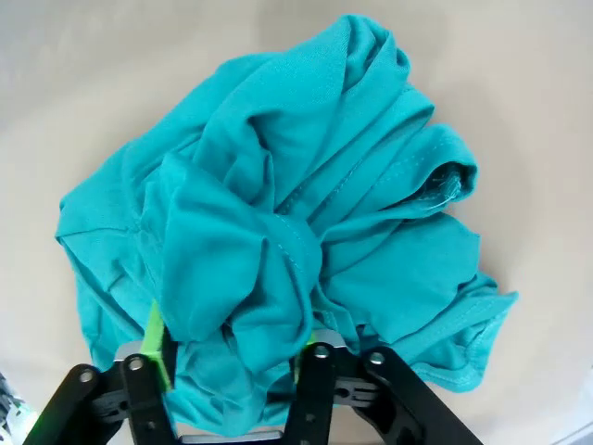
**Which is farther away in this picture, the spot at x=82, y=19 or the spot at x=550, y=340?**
The spot at x=550, y=340.

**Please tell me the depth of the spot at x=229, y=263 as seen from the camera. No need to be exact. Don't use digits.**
Four inches.

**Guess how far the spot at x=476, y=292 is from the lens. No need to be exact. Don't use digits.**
Five inches.

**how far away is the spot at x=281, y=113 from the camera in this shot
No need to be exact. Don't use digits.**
Four inches.

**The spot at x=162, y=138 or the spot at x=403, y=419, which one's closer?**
The spot at x=403, y=419.

